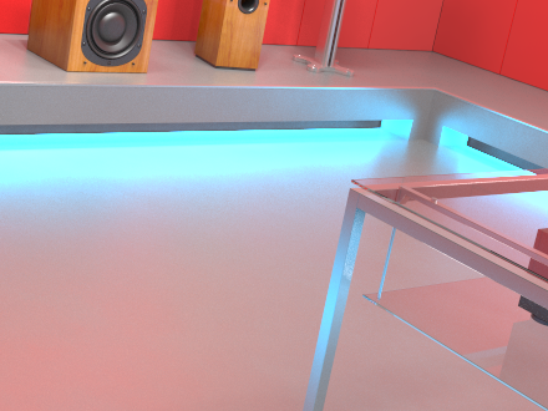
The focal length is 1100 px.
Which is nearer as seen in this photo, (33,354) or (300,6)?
(33,354)

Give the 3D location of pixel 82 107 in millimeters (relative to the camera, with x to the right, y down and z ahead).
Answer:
(-700, -358, 4010)

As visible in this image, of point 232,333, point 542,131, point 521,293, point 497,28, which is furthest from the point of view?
point 497,28

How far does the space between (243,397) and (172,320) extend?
0.39 metres

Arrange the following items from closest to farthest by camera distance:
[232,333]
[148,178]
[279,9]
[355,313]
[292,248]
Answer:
[232,333], [355,313], [292,248], [148,178], [279,9]

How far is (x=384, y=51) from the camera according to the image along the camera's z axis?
19.4ft

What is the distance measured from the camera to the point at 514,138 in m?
4.81

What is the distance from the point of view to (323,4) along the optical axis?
5.60m

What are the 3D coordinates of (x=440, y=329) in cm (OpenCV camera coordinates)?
(27, 20, 184)

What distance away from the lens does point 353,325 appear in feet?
9.86

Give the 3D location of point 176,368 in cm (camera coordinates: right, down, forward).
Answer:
(-23, 38, 258)

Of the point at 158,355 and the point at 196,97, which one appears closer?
the point at 158,355

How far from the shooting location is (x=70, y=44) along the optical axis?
409 centimetres

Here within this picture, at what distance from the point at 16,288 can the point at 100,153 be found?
1306mm

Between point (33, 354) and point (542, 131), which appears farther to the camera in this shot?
point (542, 131)

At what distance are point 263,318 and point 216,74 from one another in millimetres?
1852

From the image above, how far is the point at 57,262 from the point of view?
3.04m

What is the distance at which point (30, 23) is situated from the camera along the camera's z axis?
433 centimetres

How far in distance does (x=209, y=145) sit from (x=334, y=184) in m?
0.56

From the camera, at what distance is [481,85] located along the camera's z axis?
5.46 metres

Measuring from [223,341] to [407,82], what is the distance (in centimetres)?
268

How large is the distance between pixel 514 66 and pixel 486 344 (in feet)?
13.7

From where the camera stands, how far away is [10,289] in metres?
2.81
